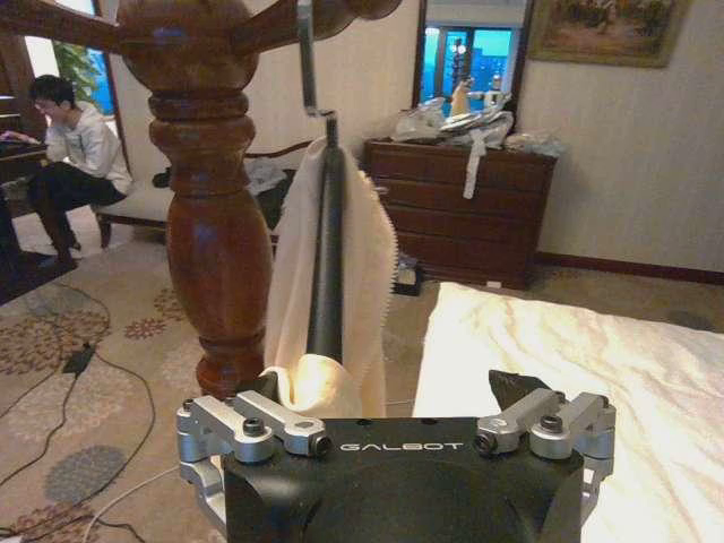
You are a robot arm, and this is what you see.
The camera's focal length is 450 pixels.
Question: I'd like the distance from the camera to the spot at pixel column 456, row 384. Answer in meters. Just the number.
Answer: 1.13

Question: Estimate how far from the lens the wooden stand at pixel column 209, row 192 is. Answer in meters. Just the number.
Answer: 0.32

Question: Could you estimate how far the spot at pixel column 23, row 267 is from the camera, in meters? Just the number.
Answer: 2.87

